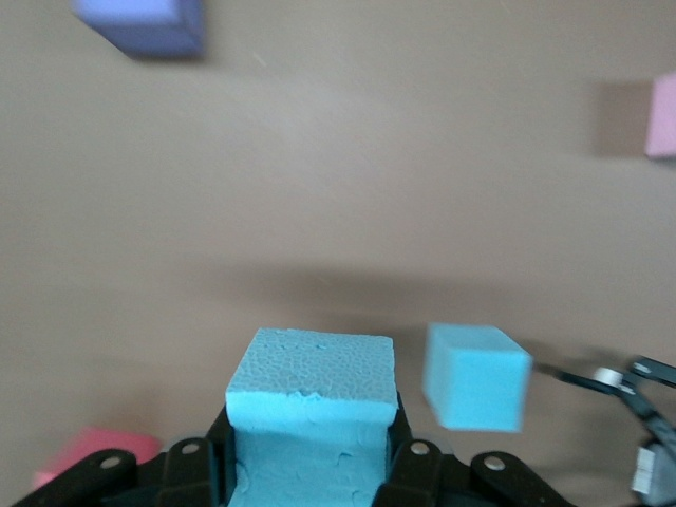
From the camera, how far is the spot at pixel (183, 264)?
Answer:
33.2 cm
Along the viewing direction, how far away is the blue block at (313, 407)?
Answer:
12.4 cm
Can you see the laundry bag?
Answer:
no
